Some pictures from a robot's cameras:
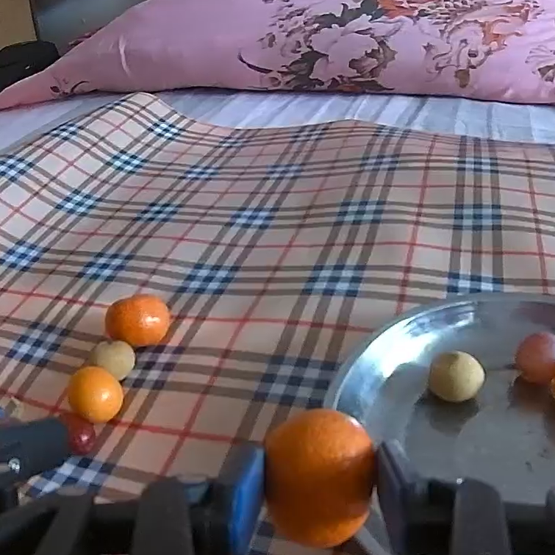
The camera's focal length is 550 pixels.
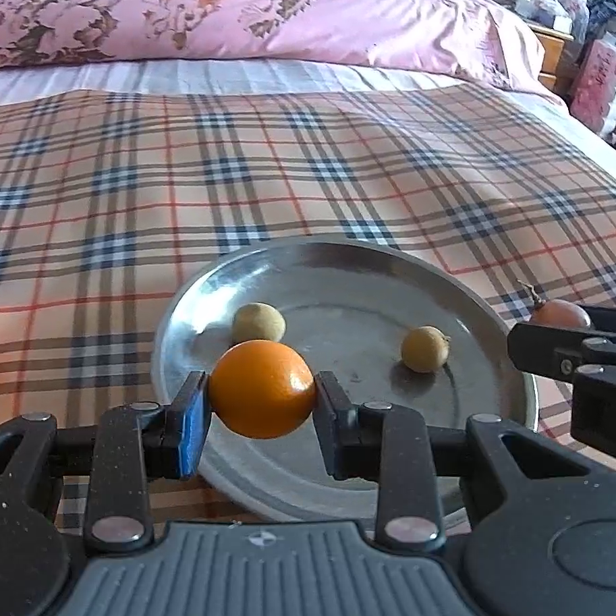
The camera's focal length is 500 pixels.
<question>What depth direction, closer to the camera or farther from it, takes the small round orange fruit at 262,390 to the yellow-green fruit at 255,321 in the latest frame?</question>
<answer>Farther.</answer>
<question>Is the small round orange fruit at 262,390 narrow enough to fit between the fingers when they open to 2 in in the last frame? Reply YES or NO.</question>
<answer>YES.</answer>
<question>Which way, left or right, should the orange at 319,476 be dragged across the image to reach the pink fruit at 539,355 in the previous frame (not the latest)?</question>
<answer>Right.</answer>
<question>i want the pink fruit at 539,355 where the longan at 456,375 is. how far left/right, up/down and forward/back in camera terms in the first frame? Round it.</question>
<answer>Left by 2 in, down by 0 in, back by 0 in.</answer>
